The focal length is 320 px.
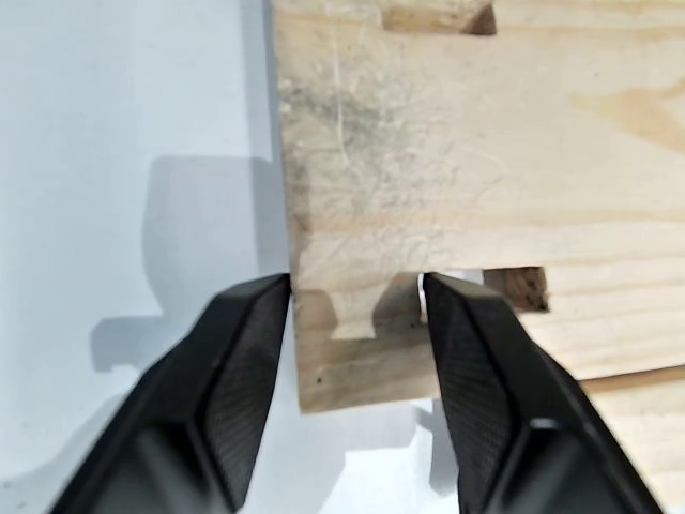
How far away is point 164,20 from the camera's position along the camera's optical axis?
129 mm

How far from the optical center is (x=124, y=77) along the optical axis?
0.412 ft

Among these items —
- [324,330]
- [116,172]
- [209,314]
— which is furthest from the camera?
[116,172]

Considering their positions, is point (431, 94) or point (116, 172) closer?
point (431, 94)

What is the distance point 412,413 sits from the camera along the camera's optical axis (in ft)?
0.398

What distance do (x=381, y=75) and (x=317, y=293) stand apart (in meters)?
0.069

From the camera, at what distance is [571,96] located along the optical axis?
10.7cm

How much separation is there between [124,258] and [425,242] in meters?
0.108

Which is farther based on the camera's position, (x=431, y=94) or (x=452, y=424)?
(x=431, y=94)

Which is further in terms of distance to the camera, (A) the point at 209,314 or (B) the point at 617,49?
(B) the point at 617,49

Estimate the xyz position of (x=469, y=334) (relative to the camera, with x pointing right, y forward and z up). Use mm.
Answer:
(25, 67, -13)

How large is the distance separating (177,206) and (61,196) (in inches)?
1.59

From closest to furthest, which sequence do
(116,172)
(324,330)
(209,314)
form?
(209,314) → (324,330) → (116,172)

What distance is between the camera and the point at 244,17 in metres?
0.133

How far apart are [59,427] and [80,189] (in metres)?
0.084

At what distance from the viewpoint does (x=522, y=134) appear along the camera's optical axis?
0.343ft

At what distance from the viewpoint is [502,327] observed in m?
0.066

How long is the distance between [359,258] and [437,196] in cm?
3.1

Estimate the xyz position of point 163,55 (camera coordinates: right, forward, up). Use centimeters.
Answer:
(-7.3, 12.8, 8.5)

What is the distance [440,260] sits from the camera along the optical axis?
0.328ft

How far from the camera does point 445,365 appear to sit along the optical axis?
8.1 centimetres

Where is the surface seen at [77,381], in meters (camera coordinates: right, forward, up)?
(-0.095, 0.113, -0.038)

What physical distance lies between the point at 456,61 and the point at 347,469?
0.143m
